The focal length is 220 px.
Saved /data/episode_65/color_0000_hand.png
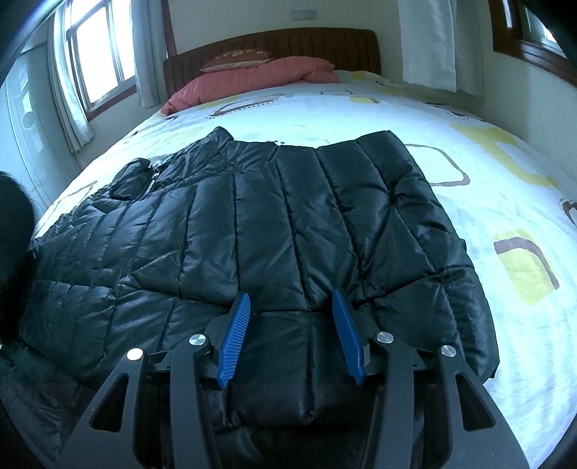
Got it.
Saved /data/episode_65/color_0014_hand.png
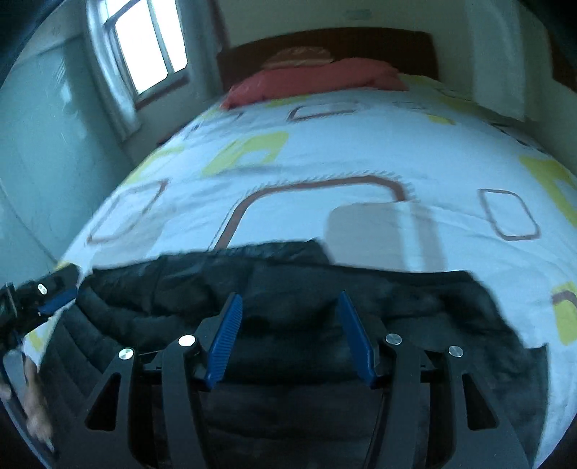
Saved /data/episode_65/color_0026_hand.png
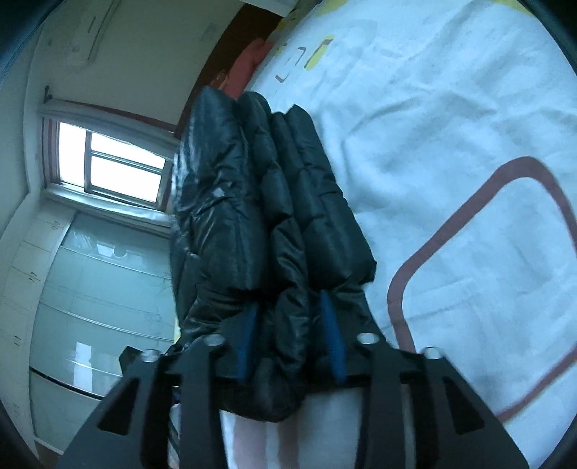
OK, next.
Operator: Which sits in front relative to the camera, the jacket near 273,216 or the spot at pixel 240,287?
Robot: the spot at pixel 240,287
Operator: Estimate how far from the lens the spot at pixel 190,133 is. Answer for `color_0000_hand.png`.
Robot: 422 millimeters
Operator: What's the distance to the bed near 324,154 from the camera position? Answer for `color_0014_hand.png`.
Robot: 371 millimeters
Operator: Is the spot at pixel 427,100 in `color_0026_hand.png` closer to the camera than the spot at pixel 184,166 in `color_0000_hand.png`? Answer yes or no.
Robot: yes
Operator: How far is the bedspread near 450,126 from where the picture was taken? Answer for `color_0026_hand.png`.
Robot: 85 millimeters
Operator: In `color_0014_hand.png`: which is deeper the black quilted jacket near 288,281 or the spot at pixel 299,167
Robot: the spot at pixel 299,167
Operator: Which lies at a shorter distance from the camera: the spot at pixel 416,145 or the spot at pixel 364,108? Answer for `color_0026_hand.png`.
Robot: the spot at pixel 416,145
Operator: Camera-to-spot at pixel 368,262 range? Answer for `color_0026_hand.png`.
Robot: 114 millimeters
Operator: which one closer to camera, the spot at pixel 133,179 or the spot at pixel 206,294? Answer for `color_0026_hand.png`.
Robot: the spot at pixel 206,294
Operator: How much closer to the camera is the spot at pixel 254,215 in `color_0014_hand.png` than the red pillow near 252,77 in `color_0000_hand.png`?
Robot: 478 millimeters
